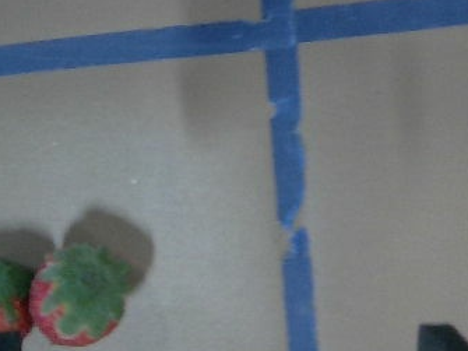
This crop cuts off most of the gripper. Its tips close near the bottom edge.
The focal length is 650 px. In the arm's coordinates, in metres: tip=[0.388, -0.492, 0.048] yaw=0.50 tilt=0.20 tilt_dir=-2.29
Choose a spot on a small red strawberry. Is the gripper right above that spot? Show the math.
Small red strawberry: pixel (78, 288)
Spot straight below the gripper: (236, 258)
Error right in the image: about -0.046 m
Error up in the image: about -0.003 m
Image right, in the arm's axes = (cos(yaw), sin(yaw)) = (cos(0.50), sin(0.50)) = (0.878, 0.479)
Image up, in the arm's axes = (-sin(yaw), cos(yaw)) = (-0.479, 0.878)
Move = error right * image right + error up * image up = -0.046 * (0.878, 0.479) + (-0.003) * (-0.479, 0.878) = (-0.039, -0.025) m
Goal = tip + move = (0.388, -0.492) + (-0.039, -0.025) = (0.349, -0.517) m
Distance to move = sqrt((-0.039)^2 + (-0.025)^2) = 0.046 m
Lined up (within 0.02 m)? 0.046 >= 0.02, so no
